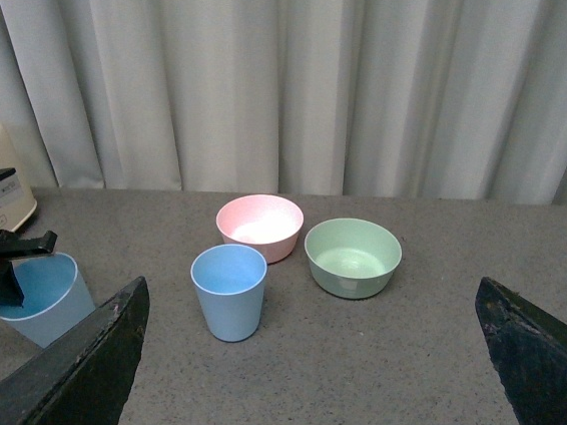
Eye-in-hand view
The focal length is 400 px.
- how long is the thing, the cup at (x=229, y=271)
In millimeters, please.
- 100 mm
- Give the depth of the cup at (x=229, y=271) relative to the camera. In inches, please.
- 17.7 in
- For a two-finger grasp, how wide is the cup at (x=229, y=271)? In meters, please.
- 0.067 m
